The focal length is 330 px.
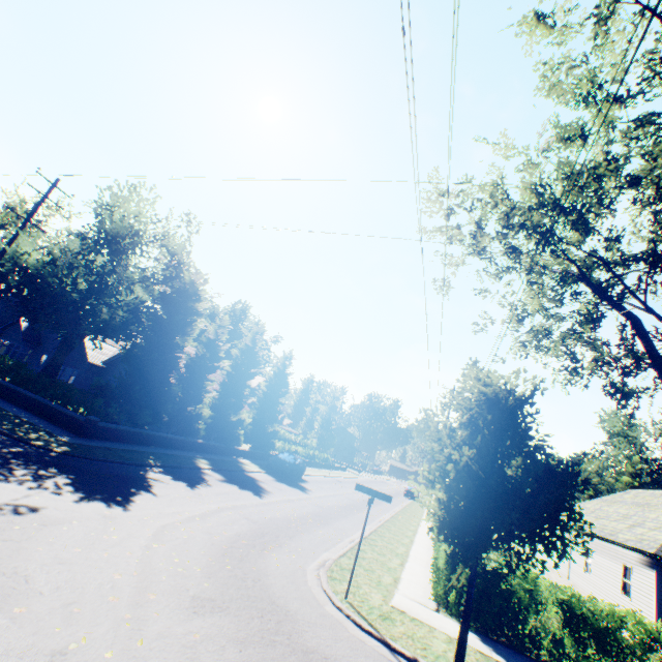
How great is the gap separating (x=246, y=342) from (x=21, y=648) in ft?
81.8

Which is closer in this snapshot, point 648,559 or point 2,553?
point 2,553

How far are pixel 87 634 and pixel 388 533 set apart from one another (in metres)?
15.7

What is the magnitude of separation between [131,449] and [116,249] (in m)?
10.7

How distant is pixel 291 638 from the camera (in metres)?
5.75

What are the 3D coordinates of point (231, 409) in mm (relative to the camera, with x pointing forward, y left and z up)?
(25656, 7737, -6053)

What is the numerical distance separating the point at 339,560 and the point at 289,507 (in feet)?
19.2

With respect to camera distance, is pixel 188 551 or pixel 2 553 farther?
pixel 188 551

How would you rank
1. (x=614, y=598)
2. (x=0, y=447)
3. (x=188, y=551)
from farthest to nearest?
(x=614, y=598) → (x=0, y=447) → (x=188, y=551)

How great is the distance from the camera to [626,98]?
38.3 ft

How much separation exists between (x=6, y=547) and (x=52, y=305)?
17.2 m

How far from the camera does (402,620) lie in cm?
777

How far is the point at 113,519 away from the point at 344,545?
8.32 meters

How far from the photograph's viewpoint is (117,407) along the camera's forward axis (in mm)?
18312

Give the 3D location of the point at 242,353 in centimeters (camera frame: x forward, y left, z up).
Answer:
(2755, 736, -185)

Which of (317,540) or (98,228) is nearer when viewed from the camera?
(317,540)

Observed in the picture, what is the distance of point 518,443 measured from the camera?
25.8ft

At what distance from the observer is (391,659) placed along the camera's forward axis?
618cm

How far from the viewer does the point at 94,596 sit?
5102mm

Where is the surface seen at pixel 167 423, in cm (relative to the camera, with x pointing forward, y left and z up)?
(2120, 1050, -593)

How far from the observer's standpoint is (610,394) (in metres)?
14.8

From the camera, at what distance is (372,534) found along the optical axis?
15719mm

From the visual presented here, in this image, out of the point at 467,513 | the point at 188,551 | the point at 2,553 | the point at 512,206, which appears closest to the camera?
the point at 2,553
